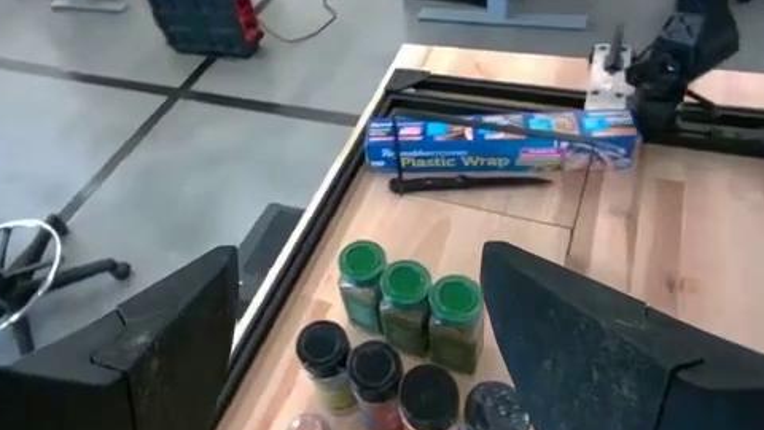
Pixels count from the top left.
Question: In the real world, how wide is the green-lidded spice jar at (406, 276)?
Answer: 4.2 centimeters

